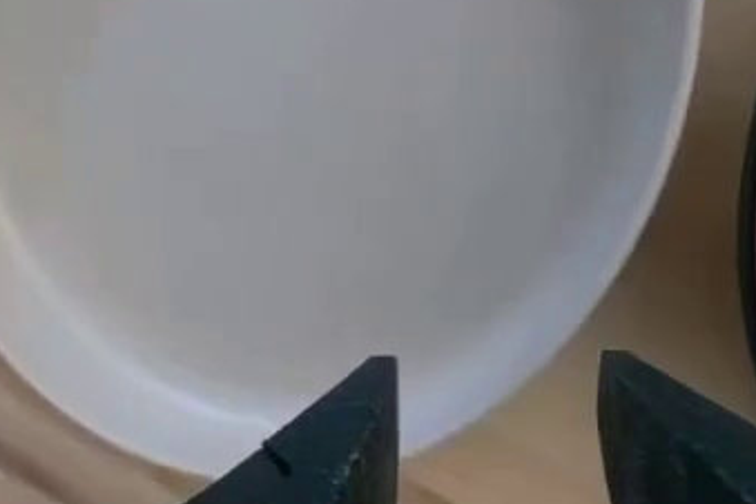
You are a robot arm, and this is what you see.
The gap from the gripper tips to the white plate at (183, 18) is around 5in.
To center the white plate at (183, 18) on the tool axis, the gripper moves 3in to the left and 2in up.
